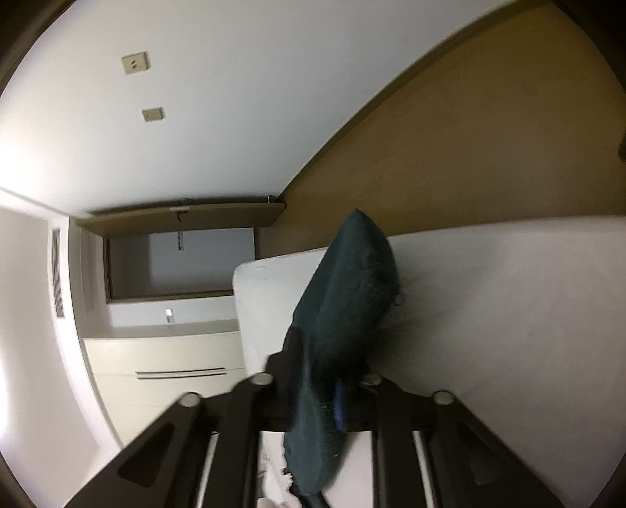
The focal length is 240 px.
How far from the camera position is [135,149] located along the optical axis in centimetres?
104.5

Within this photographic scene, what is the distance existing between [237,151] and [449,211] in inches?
53.45

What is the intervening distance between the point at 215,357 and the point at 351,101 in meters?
2.795

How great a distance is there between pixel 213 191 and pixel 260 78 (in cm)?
146.4

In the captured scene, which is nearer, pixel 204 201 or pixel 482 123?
pixel 482 123

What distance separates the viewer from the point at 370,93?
0.961 metres

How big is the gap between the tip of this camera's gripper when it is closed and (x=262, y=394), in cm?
5.8

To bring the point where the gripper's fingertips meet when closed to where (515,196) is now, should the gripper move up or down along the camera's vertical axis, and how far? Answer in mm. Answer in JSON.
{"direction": "up", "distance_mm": 251}

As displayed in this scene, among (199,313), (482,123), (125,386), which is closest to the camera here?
(482,123)

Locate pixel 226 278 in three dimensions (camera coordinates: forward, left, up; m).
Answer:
(3.695, 1.452, -0.129)

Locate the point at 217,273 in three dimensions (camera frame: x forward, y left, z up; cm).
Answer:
(366.9, 160.2, -5.4)

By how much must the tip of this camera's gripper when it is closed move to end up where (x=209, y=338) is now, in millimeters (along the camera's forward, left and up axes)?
(2417, 1248, -766)

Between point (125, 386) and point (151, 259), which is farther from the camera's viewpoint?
point (151, 259)

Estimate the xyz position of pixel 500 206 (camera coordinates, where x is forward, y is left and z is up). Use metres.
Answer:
(0.548, -0.551, 0.191)

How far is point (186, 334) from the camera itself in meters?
2.442

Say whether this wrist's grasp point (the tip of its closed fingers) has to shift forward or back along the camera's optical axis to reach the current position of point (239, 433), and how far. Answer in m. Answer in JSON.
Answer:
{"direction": "back", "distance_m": 0.077}

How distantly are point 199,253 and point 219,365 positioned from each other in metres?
1.936

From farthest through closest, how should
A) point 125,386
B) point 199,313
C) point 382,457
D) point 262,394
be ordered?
point 199,313, point 125,386, point 262,394, point 382,457

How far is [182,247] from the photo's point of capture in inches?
139.52

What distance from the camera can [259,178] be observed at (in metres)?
1.932

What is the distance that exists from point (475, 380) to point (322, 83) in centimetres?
121.7

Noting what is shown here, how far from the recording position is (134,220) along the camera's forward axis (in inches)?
82.19

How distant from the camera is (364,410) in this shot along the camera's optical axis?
7.0 centimetres

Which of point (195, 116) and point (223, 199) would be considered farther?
point (223, 199)

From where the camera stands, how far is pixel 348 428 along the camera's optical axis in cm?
6.7

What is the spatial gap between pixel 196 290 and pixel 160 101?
317.3cm

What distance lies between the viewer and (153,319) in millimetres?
2664
